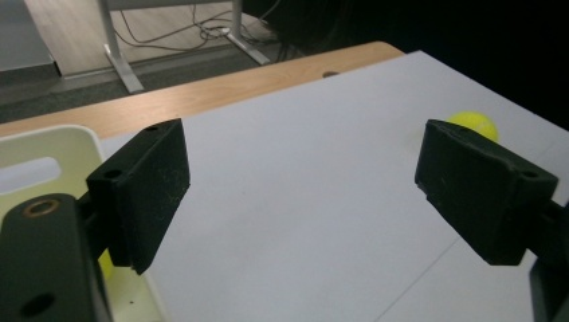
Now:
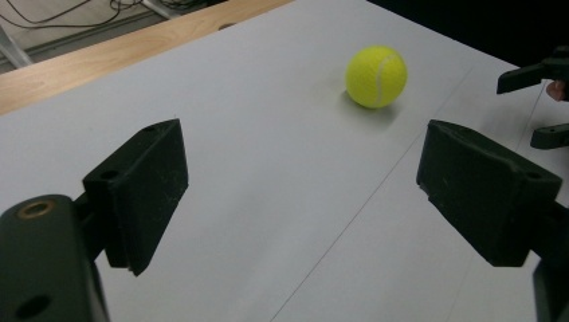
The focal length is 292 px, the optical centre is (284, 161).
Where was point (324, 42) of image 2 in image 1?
[416, 100]
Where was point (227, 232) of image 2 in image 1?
[347, 241]
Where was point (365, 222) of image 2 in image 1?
[458, 257]
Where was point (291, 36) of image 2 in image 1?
[388, 91]
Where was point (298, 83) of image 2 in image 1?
[396, 132]
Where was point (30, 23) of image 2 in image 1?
[136, 42]
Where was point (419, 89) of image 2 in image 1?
hidden
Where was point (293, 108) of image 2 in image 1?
[393, 151]
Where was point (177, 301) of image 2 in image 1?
[312, 284]
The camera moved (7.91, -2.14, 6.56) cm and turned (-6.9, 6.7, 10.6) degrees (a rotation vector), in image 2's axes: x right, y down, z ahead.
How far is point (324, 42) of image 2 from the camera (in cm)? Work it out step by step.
In image 1: (416, 100)
Lens distortion: small
Corrected for the turn = (416, 100) rotated by (6.9, -6.7, -10.6) degrees = (365, 45)
Disparity in x = 365 - 324 = 41 px
Pixels from centre = 365 - 284 = 81 px
Depth = (focal length * move right - pixels from centre * move ahead) / disparity = (292 * 7.91 - 81 * 6.56) / 41 = (2309.72 - 531.36) / 41 = 1778.36 / 41 = 43.4 cm
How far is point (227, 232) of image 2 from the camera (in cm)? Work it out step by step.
In image 1: (347, 241)
Lens distortion: small
Corrected for the turn = (347, 241) rotated by (6.9, -6.7, -10.6) degrees = (321, 194)
Disparity in x = 321 - 227 = 94 px
Pixels from centre = 321 - 284 = 37 px
Depth = (focal length * move right - pixels from centre * move ahead) / disparity = (292 * 7.91 - 37 * 6.56) / 94 = (2309.72 - 242.72) / 94 = 2067 / 94 = 22.0 cm
